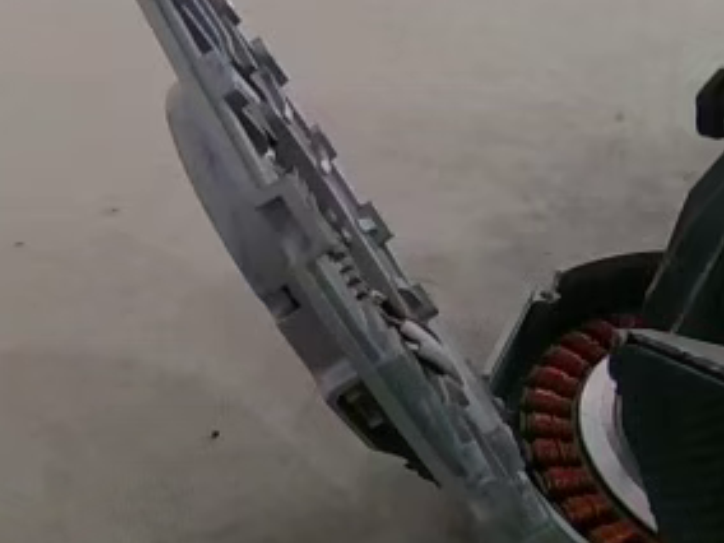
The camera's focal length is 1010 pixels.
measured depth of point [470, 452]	13.8 cm
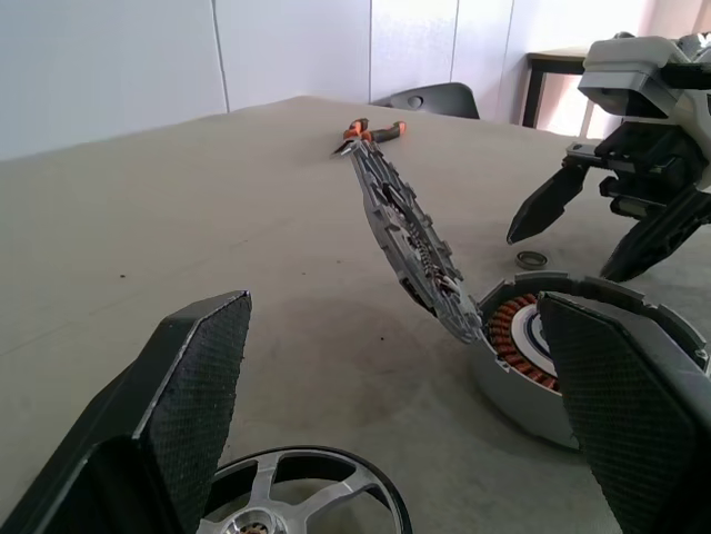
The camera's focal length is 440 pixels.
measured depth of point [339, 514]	15.2 cm
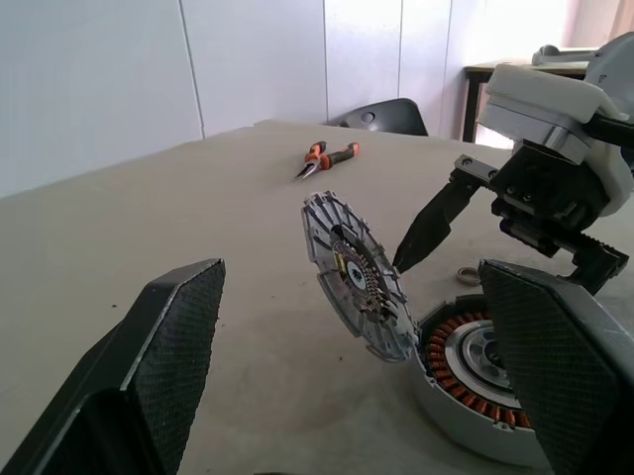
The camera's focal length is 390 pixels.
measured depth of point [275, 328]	26.7 cm
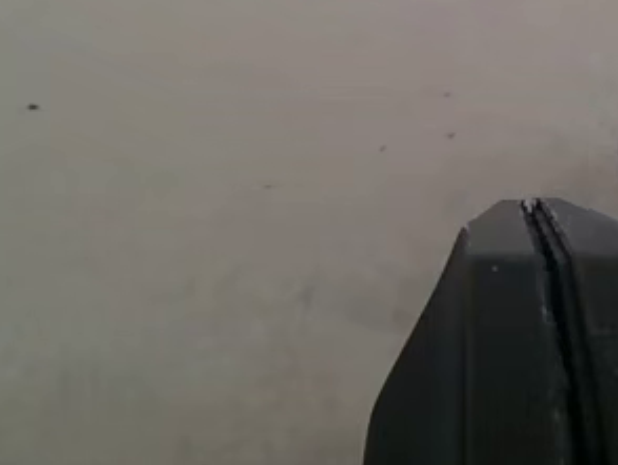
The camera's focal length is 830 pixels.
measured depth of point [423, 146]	29.1 cm
